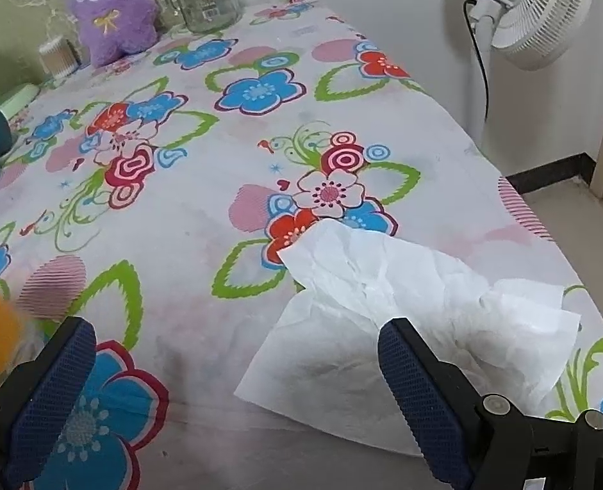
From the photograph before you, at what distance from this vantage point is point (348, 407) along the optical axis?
13.9cm

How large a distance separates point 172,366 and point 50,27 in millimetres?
715

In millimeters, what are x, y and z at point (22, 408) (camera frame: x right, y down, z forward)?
(-57, 37, 63)

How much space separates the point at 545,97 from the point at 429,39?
43.1 centimetres

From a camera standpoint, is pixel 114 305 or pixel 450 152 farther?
pixel 450 152

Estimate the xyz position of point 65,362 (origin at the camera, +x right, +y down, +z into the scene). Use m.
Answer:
(-0.059, 0.032, 0.085)

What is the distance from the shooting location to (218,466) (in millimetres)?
131

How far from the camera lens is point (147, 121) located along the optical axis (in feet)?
1.107

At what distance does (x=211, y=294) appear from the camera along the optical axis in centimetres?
18.9

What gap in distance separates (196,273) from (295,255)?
0.053 m

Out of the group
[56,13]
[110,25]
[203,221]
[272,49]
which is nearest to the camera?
[203,221]

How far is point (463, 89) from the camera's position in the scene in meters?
0.815

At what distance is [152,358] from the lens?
16.9 centimetres

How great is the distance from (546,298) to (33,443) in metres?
0.183

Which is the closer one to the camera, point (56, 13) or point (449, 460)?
point (449, 460)

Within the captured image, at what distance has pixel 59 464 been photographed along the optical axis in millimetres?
134

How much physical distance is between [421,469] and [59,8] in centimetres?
80.1

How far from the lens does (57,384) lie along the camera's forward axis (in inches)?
3.11

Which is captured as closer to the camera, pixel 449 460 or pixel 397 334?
pixel 449 460

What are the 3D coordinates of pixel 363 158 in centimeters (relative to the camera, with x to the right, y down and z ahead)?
(3.9, -5.2, 23.6)

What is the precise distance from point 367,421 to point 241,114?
9.90 inches

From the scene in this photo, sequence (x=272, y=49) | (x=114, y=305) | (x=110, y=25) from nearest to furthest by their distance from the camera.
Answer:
1. (x=114, y=305)
2. (x=272, y=49)
3. (x=110, y=25)

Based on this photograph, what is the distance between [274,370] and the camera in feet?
0.508
